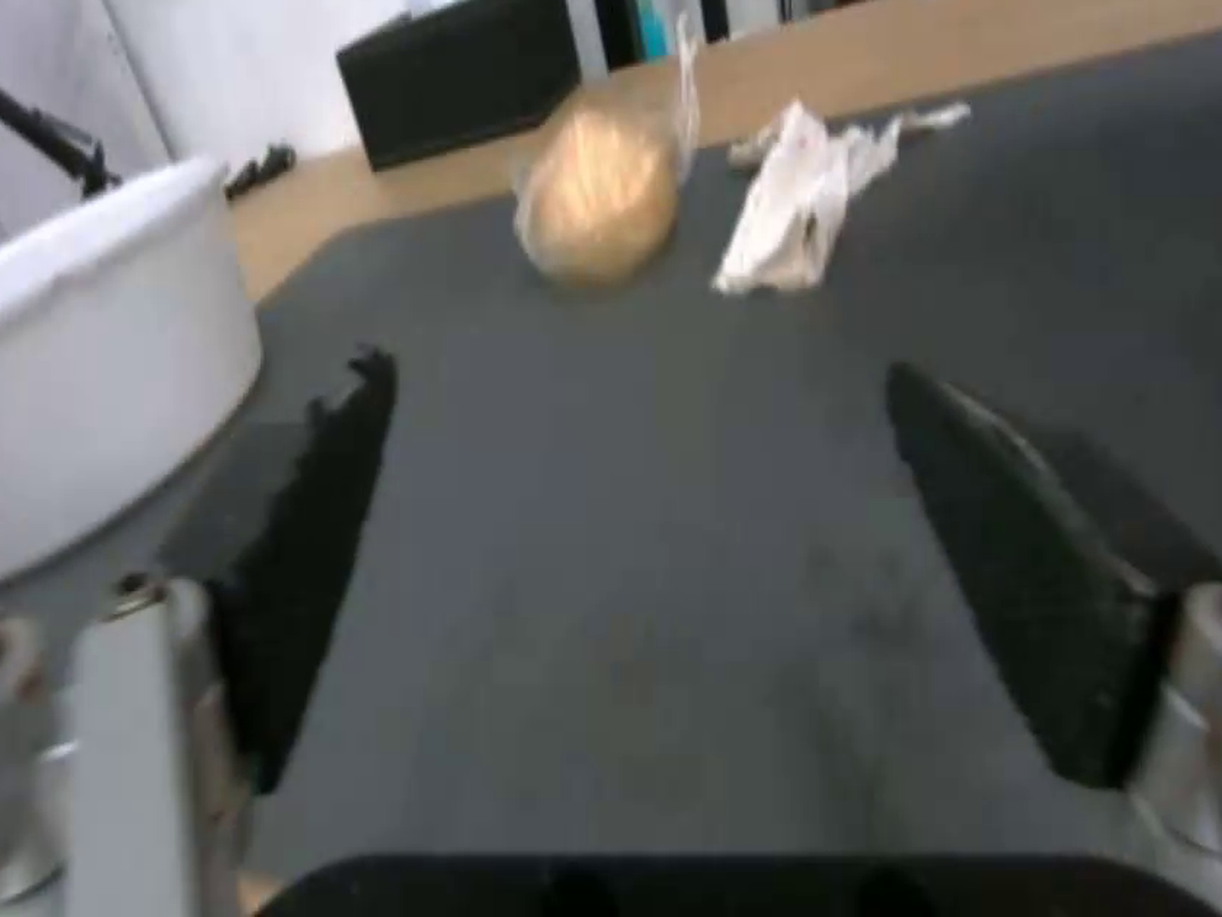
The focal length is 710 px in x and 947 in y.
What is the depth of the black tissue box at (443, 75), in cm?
70.1
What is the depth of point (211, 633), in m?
0.080
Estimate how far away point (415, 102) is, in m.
0.698
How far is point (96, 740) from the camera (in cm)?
6.5
